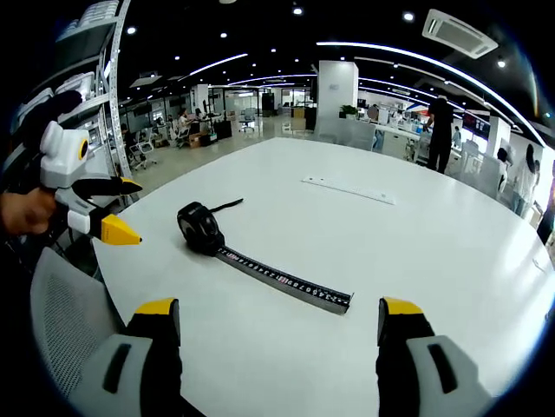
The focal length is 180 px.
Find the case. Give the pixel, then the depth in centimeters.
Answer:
[200,226], 27.8 centimeters

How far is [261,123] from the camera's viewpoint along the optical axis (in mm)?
5458

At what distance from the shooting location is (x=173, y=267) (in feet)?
0.916

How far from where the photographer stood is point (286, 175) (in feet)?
1.974

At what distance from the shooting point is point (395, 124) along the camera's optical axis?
445.7 cm

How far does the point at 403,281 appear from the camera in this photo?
247mm

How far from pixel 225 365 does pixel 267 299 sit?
0.372 feet

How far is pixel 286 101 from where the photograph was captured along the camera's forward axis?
555.1 centimetres

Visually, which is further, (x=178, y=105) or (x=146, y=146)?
(x=178, y=105)

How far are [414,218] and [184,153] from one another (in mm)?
4693

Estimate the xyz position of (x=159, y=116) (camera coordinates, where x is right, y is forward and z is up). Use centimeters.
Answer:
(-421.3, 464.0, 337.5)

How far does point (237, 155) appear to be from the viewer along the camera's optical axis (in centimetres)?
80.9

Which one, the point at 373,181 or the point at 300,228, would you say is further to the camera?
the point at 373,181

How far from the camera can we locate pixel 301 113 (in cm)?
550.6

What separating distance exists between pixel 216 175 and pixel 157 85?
6.455 m

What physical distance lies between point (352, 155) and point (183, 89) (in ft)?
22.641

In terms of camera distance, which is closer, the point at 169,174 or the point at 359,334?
the point at 359,334

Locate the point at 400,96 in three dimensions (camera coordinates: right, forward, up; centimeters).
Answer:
(439.2, 465.1, 433.7)
